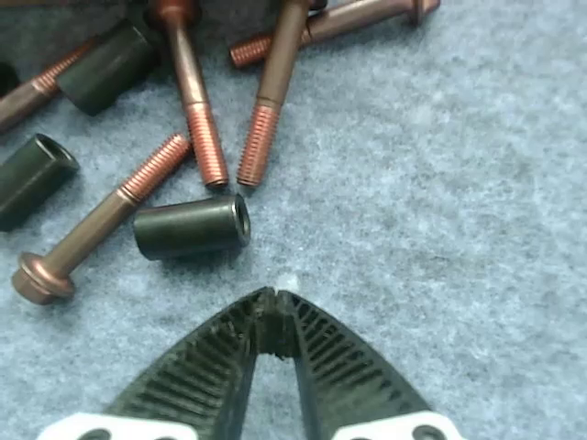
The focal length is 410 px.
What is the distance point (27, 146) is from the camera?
142 millimetres

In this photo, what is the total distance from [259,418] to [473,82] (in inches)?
5.27

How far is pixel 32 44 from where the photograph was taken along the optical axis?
166 mm

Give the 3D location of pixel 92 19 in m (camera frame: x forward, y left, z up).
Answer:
(0.164, 0.084, 0.080)

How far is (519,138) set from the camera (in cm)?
13.9

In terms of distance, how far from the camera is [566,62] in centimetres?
14.1

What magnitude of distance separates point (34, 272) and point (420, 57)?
15.1 centimetres

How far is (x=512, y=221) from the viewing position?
13.5 cm

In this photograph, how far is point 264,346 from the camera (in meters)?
0.113

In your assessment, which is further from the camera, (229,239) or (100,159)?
(100,159)

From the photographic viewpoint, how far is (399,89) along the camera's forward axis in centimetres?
14.6

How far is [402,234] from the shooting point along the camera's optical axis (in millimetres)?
138

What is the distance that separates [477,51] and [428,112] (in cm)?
2.8

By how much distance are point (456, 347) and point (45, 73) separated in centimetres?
17.5

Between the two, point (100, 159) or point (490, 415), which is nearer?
point (490, 415)

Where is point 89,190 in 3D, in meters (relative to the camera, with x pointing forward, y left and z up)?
(0.154, 0.079, 0.011)

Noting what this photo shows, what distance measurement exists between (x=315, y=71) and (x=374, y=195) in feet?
0.167

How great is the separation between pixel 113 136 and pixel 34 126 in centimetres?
3.3

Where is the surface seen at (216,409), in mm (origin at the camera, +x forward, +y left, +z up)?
(81, 17, -37)

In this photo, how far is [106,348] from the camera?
0.144m
